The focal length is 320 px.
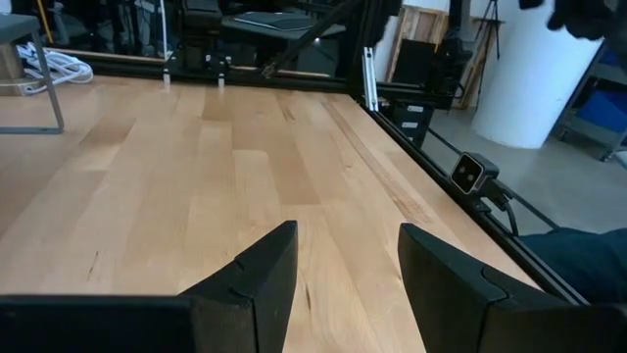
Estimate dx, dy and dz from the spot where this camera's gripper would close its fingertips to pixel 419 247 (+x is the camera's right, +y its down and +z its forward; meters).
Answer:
(0.018, -0.001, -0.023)

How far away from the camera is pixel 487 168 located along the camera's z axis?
1.291 feet

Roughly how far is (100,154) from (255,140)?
0.20 meters

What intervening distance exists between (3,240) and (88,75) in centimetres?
42.9

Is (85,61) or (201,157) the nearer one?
(201,157)

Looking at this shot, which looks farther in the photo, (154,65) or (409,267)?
(154,65)

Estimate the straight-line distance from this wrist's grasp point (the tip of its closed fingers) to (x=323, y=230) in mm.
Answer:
214

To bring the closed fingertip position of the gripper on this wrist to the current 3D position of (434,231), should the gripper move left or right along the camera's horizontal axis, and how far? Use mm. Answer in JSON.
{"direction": "right", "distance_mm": 118}

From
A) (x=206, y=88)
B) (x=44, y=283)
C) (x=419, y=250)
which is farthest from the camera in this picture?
(x=206, y=88)

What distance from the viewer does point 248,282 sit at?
0.210 feet

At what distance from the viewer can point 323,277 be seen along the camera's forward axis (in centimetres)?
26.9

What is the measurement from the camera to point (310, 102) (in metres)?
0.67

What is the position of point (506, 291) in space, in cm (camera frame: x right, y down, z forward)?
(3.8, 2.2, 6.2)

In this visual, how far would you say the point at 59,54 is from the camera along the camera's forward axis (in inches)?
21.82

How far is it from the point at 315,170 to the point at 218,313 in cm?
38.2

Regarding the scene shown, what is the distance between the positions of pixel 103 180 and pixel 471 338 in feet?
1.22

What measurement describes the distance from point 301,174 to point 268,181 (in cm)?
4.8

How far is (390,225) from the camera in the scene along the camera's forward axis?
13.56 inches

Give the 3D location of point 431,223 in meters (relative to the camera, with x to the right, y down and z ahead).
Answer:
(0.130, 0.047, 0.358)

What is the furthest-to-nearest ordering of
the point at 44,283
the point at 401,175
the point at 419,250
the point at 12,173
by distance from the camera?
1. the point at 401,175
2. the point at 12,173
3. the point at 44,283
4. the point at 419,250

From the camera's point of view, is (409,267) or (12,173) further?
(12,173)

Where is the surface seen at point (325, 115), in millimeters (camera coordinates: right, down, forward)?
(18, -127, 608)

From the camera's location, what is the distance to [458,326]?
0.224 feet

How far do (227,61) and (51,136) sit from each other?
38.6cm

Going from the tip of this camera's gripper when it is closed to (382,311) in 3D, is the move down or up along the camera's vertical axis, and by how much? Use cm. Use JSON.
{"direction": "down", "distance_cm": 8.2}

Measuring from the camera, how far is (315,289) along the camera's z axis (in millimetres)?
254

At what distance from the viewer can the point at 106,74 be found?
0.62 m
